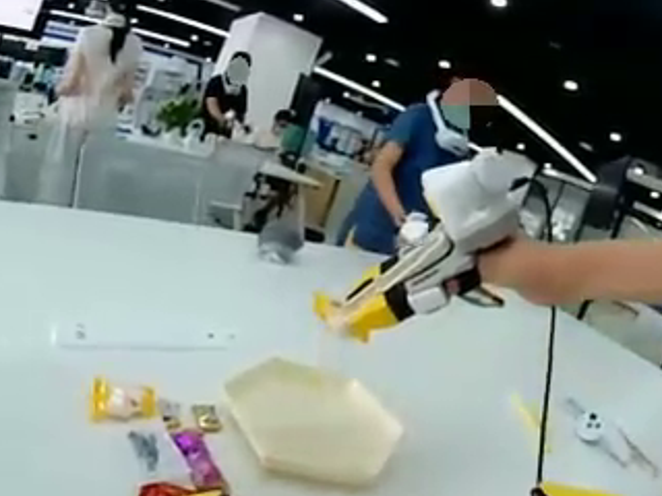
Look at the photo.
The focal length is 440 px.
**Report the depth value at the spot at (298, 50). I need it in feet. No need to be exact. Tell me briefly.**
It's about 18 ft away.

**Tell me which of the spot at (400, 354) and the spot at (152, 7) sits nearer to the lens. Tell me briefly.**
It looks like the spot at (400, 354) is nearer.

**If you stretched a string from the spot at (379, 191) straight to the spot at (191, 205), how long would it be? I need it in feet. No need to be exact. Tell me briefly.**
They're about 2 ft apart.

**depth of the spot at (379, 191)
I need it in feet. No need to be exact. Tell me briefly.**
Maybe 5 ft.

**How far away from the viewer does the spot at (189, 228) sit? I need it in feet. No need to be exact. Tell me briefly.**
The depth is 4 ft.

